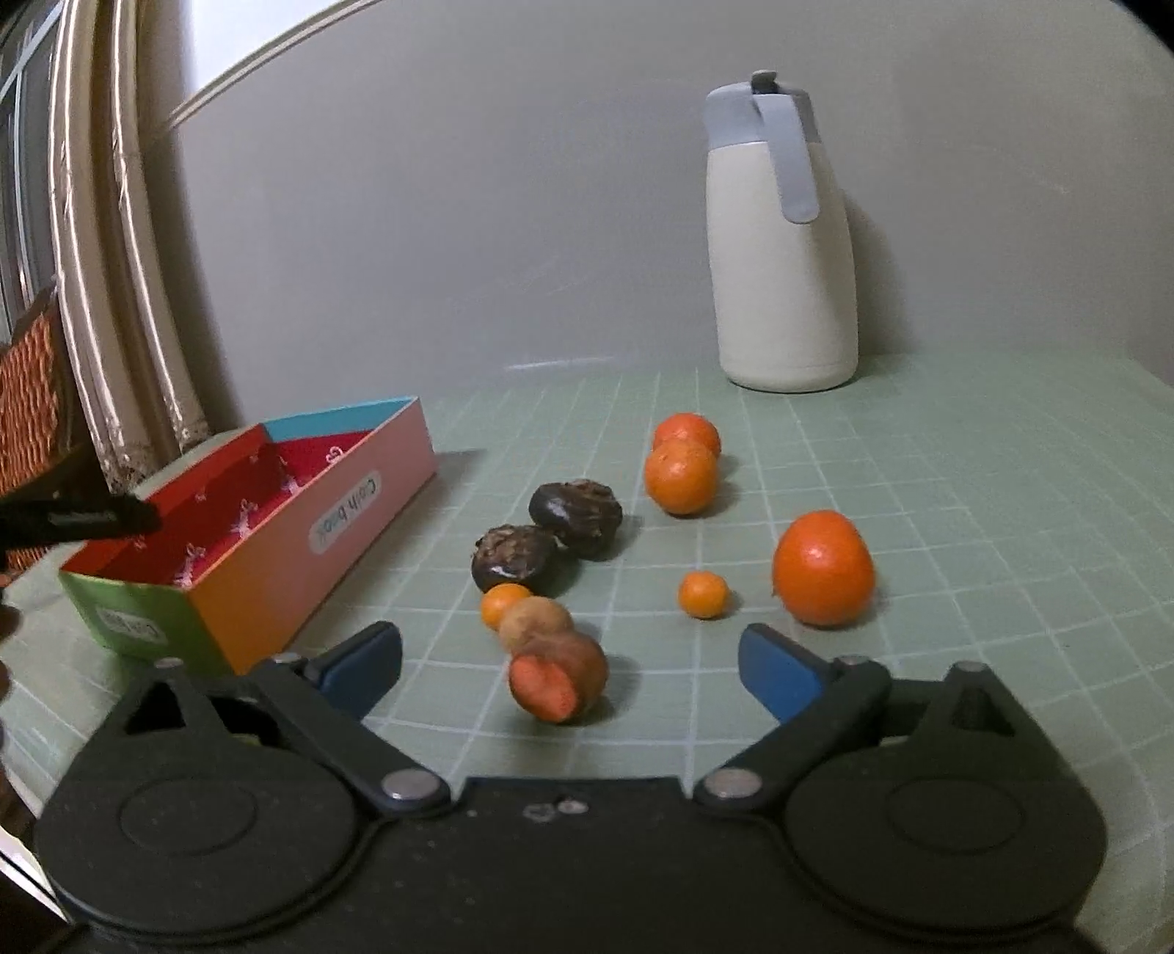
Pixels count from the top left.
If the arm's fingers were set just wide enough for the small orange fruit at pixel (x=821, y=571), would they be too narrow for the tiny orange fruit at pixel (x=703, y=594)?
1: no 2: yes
1
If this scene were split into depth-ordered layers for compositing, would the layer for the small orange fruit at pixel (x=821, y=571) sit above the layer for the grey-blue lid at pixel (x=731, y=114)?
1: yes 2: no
1
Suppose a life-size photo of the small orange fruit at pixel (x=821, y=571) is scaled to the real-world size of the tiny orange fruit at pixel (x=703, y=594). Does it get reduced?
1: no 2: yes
2
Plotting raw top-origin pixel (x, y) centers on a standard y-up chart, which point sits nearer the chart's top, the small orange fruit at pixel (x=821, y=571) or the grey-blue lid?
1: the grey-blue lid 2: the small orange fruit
2
